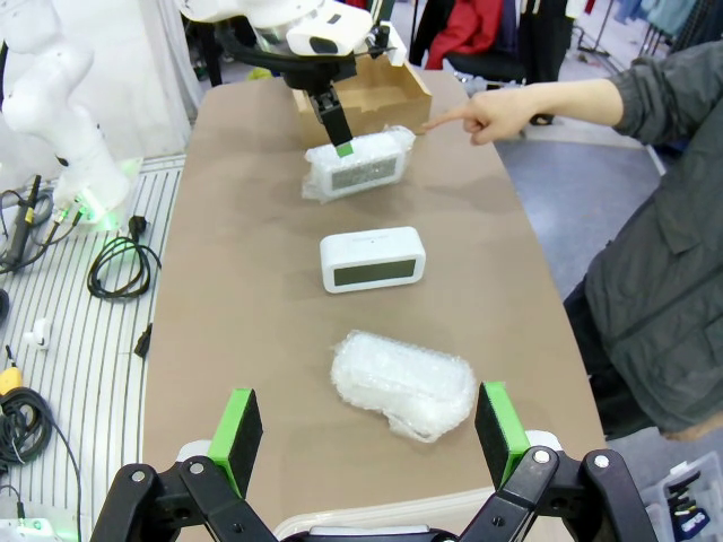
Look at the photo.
**Which of the bare white clock at (372, 258) or the spot at (293, 174) is the shorter distance from the camera?**
The bare white clock at (372, 258)

**Who's farther from the camera here, the spot at (630, 322) or the spot at (558, 414)?**
The spot at (630, 322)

**Nearer to camera: the spot at (351, 373), or the spot at (408, 70)?**
The spot at (351, 373)

**Determine whether the spot at (382, 175) is located at a distance greater than 30 cm from the camera.**
Yes

**How far from the camera would you say the spot at (337, 115) is?**
47.2 cm

